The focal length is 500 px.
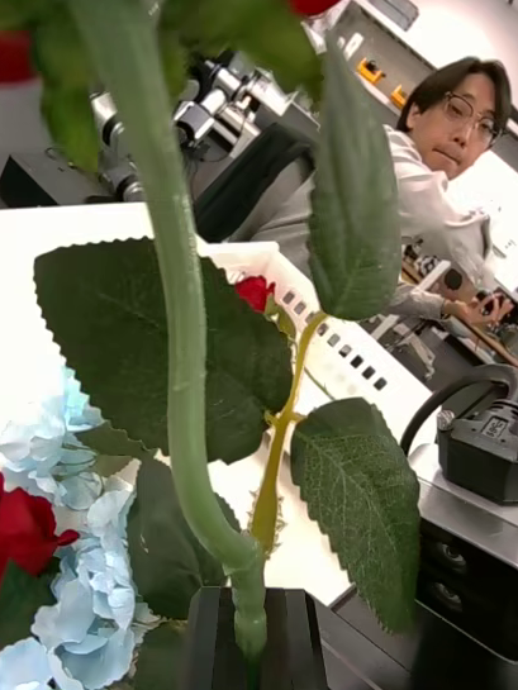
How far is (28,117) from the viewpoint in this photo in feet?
9.737

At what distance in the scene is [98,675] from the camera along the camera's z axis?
24.0cm

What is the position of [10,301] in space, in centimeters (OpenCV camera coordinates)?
(-25.4, -4.4, 50.6)

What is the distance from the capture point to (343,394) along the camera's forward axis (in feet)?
2.600

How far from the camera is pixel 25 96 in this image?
125.02 inches

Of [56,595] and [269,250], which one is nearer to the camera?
[56,595]

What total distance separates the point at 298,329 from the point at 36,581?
0.590m

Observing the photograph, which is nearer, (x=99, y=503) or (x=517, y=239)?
(x=99, y=503)

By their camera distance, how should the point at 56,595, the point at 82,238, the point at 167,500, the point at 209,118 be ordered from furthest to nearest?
the point at 209,118 > the point at 82,238 > the point at 167,500 > the point at 56,595

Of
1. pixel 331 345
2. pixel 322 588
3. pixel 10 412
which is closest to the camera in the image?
pixel 10 412

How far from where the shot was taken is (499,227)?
2.410 meters

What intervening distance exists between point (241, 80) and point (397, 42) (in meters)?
4.052

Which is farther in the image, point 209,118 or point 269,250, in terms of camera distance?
point 209,118

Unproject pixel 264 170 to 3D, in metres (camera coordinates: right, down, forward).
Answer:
(0.013, -0.437, 1.248)

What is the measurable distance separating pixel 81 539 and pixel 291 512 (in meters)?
0.276

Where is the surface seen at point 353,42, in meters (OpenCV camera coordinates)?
(0.992, -3.166, 5.208)

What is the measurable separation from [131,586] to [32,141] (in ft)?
9.953

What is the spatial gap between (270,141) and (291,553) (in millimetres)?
1053

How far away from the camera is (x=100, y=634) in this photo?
25.8 cm

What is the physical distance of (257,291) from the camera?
2.423ft

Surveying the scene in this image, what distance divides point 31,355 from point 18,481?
0.562 feet

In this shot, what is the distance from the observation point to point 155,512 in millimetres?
305

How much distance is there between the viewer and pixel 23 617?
252mm
